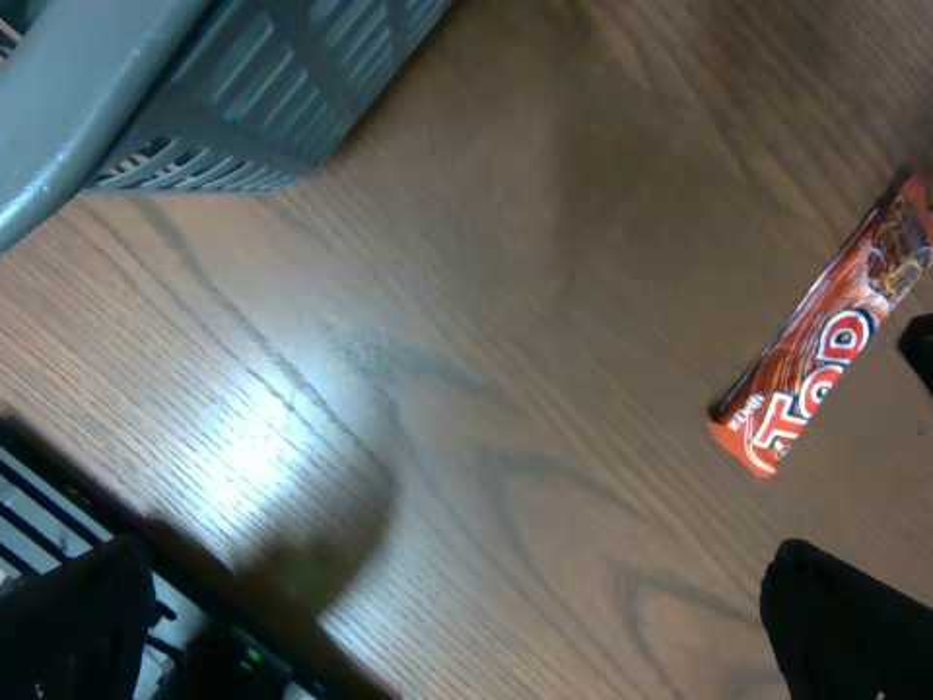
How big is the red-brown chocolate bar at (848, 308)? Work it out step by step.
Physical size ≈ 17.5 cm
Edge pixels: (733, 454), (928, 209)
Size in pixels = √((928 − 733)² + (454 − 209)²) = 313 px
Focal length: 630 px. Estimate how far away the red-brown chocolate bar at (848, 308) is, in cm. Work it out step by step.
Distance = focal length × physical size ÷ size in pixels = 630 × 17.5 ÷ 313 = 35.2 cm
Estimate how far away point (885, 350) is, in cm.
37.0
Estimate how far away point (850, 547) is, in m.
0.383
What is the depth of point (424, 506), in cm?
38.3
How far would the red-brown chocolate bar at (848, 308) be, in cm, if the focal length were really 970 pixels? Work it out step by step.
Distance = focal length × physical size ÷ size in pixels = 970 × 17.5 ÷ 313 = 54.2 cm
